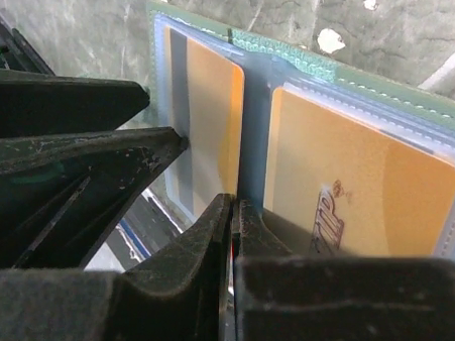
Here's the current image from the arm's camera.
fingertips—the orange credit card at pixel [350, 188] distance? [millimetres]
~55mm
